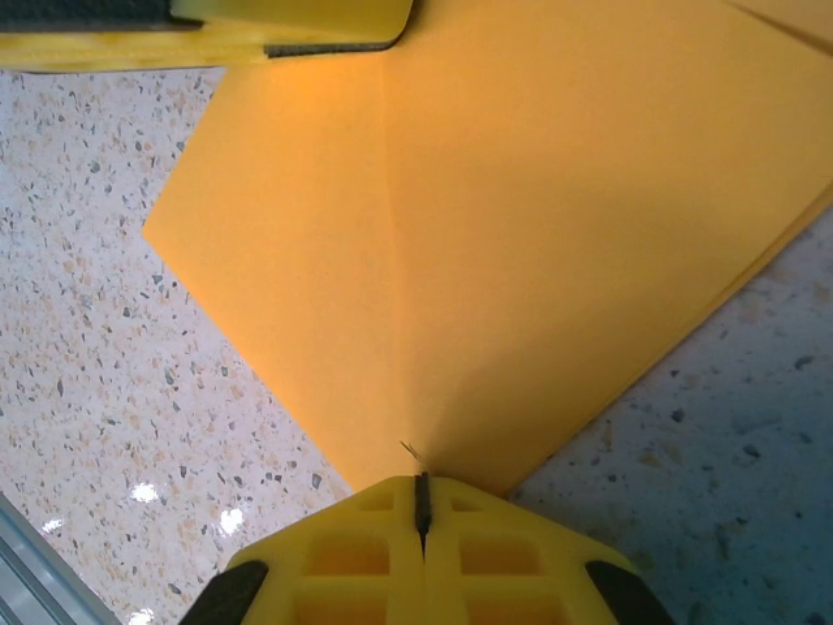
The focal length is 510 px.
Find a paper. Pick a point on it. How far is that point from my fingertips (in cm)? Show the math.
Where the fingertips would meet: pixel (426, 507), depth ~ 9.3 cm
Paper: pixel (449, 235), depth ~ 8.5 cm
Ahead = object depth - fingertip depth = 8.5 - 9.3 = -0.8 cm
Right of the fingertips ~ 0.4 cm
Down from the fingertips ~ -4.8 cm
Total distance = sqrt(ahead**2 + right**2 + down**2) = sqrt((-0.8)**2 + 0.4**2 + (-4.8)**2) = 4.9 cm
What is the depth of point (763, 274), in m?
0.07
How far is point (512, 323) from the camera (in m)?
0.08
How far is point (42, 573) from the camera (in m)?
0.18
